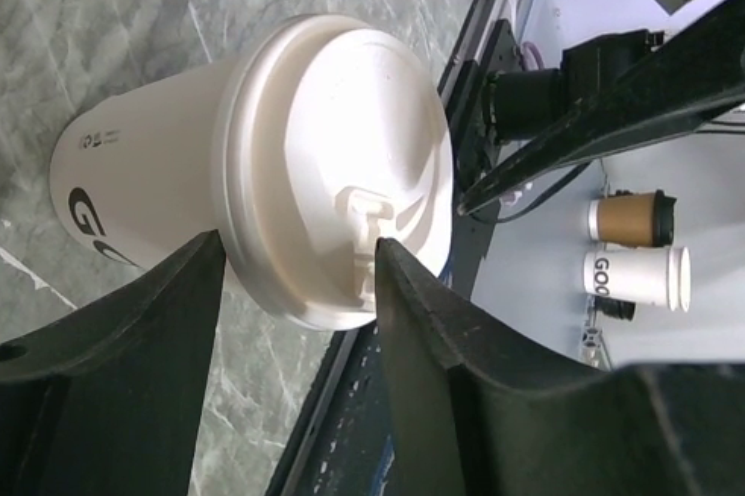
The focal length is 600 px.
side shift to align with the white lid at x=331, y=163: Right by 0.8 cm
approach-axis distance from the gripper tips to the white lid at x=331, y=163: 1.7 cm
